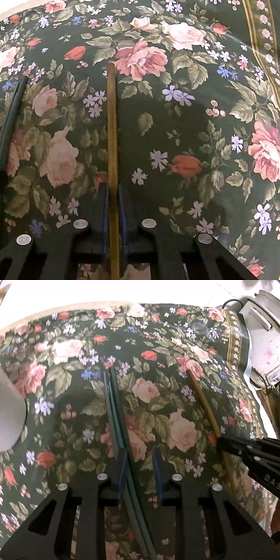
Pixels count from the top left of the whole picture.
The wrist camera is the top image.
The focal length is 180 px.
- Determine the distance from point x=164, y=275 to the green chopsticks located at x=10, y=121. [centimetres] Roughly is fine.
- about 20 centimeters
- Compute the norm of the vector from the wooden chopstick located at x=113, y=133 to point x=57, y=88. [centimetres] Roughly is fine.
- about 9 centimeters
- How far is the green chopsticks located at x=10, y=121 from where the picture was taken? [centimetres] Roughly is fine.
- about 16 centimeters
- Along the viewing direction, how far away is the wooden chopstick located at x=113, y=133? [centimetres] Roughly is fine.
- about 14 centimeters
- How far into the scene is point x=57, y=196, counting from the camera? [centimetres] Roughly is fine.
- about 13 centimeters
